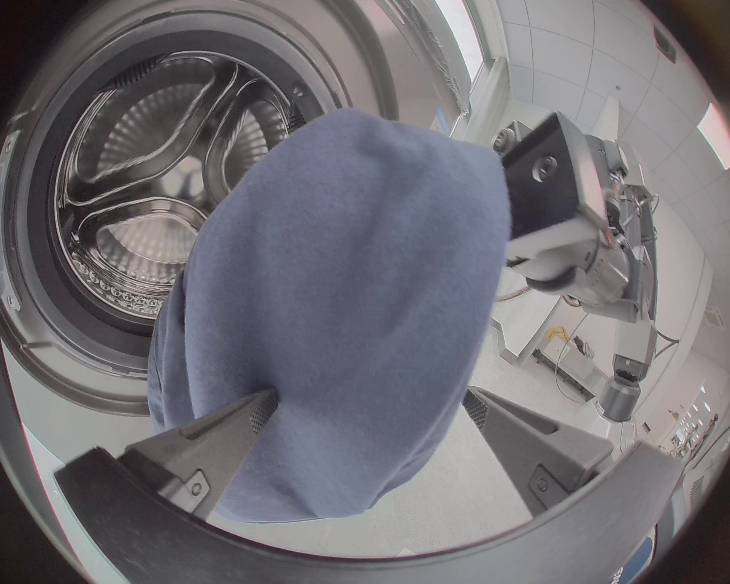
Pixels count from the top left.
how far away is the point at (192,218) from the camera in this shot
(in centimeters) I'd estimate 29.9 centimeters.
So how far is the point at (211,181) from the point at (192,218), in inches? Roughly 3.3 inches.
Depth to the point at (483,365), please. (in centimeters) It's about 119.9 centimeters away.
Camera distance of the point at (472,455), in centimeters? It's 50.8 centimeters away.
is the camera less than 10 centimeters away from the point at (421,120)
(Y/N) N
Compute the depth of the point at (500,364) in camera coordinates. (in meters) 1.335 meters.
